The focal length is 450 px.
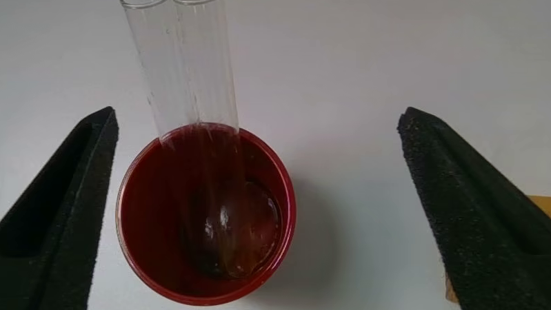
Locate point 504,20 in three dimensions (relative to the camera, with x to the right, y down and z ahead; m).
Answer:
(0.154, -0.092, 0.317)

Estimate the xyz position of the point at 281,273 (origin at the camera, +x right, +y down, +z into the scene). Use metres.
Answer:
(0.002, 0.074, 0.283)

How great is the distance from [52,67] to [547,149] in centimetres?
34.6

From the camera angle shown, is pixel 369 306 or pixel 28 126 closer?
pixel 369 306

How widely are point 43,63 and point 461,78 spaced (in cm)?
30.5

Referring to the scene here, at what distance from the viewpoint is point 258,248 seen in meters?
0.28

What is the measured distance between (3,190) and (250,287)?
21.5cm

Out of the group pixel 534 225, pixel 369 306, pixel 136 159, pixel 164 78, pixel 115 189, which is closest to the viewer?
pixel 534 225

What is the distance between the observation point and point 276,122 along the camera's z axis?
0.31 m

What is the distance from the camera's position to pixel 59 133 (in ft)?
1.02

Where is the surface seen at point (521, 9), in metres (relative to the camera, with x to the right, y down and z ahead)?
(0.166, -0.099, 0.319)

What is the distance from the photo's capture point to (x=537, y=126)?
11.78 inches

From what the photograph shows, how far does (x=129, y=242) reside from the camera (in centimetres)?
20.0

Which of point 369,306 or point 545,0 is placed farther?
point 545,0

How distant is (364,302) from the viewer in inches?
10.95

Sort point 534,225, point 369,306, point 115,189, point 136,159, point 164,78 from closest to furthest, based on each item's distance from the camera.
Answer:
point 534,225 < point 164,78 < point 136,159 < point 369,306 < point 115,189

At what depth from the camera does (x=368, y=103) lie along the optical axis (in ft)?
1.01

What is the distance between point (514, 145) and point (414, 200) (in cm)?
7.1

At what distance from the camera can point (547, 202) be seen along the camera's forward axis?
0.912 feet

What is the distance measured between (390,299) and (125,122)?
210mm

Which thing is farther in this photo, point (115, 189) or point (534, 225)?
point (115, 189)

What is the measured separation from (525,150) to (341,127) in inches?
4.42

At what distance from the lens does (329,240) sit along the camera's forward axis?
28.7 centimetres
